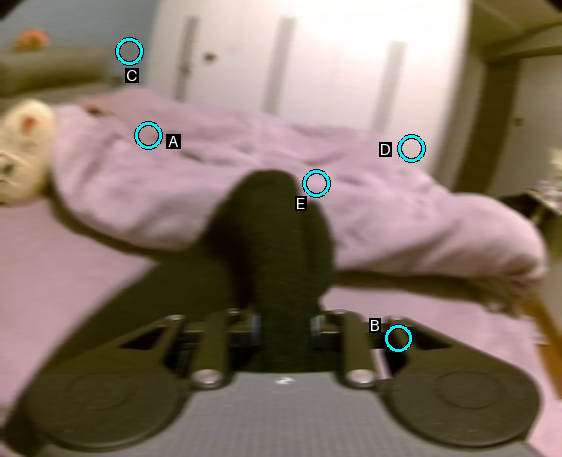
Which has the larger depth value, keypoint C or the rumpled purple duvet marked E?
keypoint C

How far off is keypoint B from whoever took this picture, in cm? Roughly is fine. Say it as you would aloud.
seven centimetres

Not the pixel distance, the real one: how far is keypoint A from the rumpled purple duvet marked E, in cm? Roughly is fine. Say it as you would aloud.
seventy-five centimetres

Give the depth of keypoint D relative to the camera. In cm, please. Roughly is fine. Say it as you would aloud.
one hundred sixty-eight centimetres

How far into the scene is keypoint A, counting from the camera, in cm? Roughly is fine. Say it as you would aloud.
eighty-three centimetres

